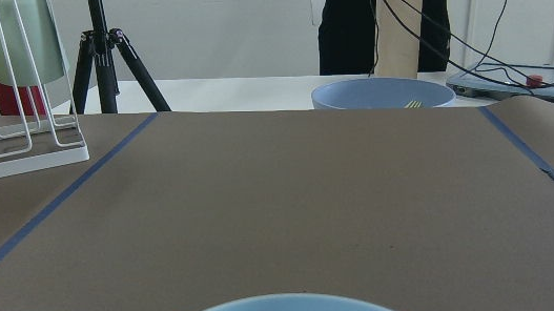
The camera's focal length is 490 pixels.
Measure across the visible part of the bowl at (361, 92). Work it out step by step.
True size ≈ 19.9 cm
Edges: (311, 93), (454, 93)
Size in the image = 454 - 311 = 143 px
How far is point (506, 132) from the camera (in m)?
0.50
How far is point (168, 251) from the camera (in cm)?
32.2
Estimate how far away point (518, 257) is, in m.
0.30
